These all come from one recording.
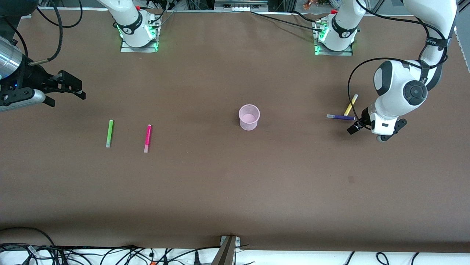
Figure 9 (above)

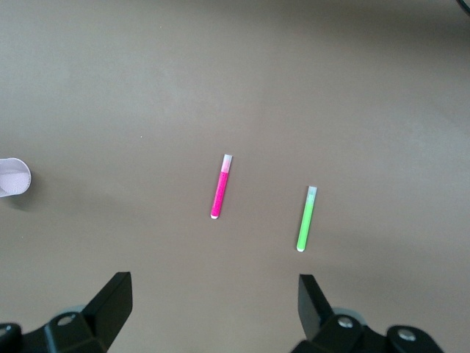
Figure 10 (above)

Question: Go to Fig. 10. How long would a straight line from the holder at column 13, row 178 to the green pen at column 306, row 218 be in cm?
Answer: 61.6cm

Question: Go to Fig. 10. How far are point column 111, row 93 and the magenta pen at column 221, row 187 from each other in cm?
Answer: 30.2cm

